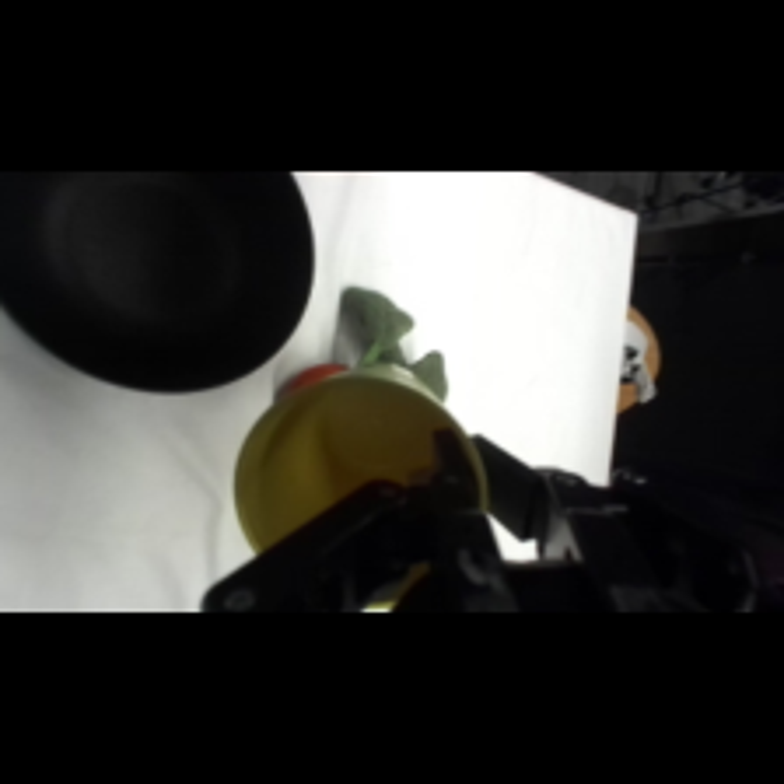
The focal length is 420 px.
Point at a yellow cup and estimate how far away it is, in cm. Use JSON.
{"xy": [316, 446], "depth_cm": 18.9}
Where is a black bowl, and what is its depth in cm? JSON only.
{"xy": [152, 281], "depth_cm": 28.0}
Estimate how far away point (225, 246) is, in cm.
30.4
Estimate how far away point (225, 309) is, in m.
0.305
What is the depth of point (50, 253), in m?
0.246
